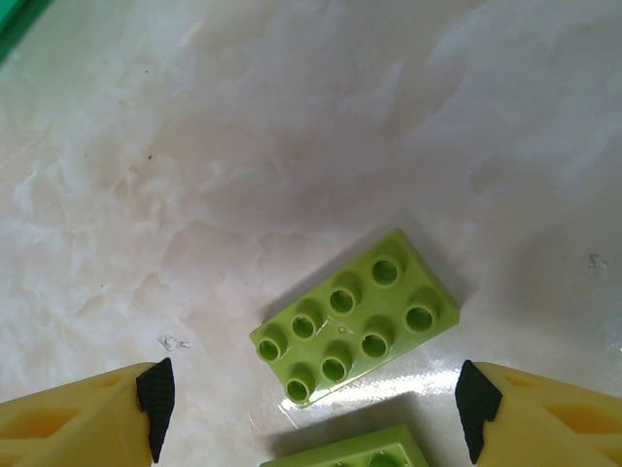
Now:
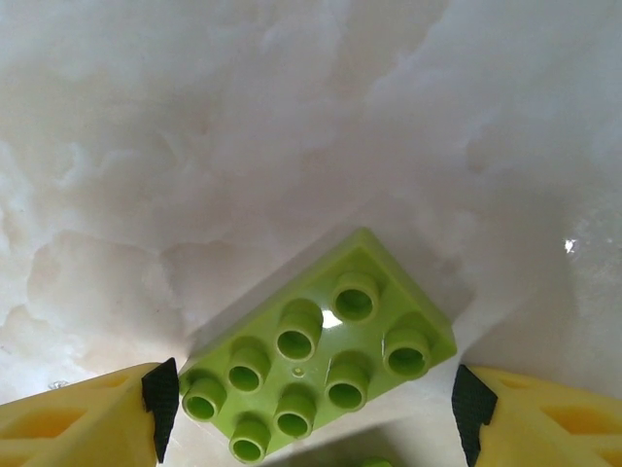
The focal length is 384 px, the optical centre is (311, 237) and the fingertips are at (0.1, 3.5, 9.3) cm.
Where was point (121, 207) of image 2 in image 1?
[237, 206]
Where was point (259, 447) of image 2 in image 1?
[305, 387]
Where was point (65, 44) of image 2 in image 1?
[224, 103]
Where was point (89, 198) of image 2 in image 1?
[217, 198]
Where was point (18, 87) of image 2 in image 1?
[191, 126]
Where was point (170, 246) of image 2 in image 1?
[264, 235]
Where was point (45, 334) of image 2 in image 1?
[166, 296]
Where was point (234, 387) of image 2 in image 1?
[295, 334]
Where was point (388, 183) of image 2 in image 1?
[416, 198]
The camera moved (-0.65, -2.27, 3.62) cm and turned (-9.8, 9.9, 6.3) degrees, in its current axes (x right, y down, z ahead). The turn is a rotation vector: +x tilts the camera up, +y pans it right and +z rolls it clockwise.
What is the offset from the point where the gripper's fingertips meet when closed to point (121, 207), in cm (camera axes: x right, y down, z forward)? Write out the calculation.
In image 1: (237, 206)
Lens distortion: small
Corrected for the turn = (237, 206) rotated by (9.8, -9.9, -6.3) degrees = (155, 148)
Shift in y = 148 − 207 = -59 px
Pixels from centre = 148 − 237 = -89 px
Depth = (focal length × move down − pixels from centre × move ahead) ÷ shift = (384 × (-2.27) − (-89) × 3.62) ÷ (-59) = (-871.68 − (-322.18)) ÷ (-59) = -549.5 ÷ (-59) = 9.3 cm
Right of the camera = (x − centre x) × depth ÷ focal length = (121 − 311) × 9.3 ÷ 384 = -4.6 cm
Down from the camera = (y − centre y) × depth ÷ focal length = (207 − 237) × 9.3 ÷ 384 = -0.7 cm
From the fingertips = (right, down, depth) − fingertips = (-4.6, -0.7, 9.3) − (0.1, 3.5, 9.3) = (-4.7, -4.2, 0.0) cm
Between the fingers? no
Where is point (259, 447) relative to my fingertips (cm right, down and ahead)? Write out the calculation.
In image 1: (305, 387)
Lens distortion: small
Corrected for the turn = (305, 387) rotated by (9.8, -9.9, -6.3) degrees = (252, 320)
Shift in y = 320 − 447 = -127 px
Pixels from centre = 320 − 237 = 83 px
Depth = (focal length × move down − pixels from centre × move ahead) ÷ shift = (384 × (-2.27) − 83 × 3.62) ÷ (-127) = (-871.68 − 300.46) ÷ (-127) = -1172.14 ÷ (-127) = 9.2 cm
Right of the camera = (x − centre x) × depth ÷ focal length = (259 − 311) × 9.2 ÷ 384 = -1.2 cm
Down from the camera = (y − centre y) × depth ÷ focal length = (447 − 237) × 9.2 ÷ 384 = 5.0 cm
From the fingertips = (right, down, depth) − fingertips = (-1.2, 5.0, 9.2) − (0.1, 3.5, 9.3) = (-1.3, 1.5, -0.1) cm
Between the fingers? maybe
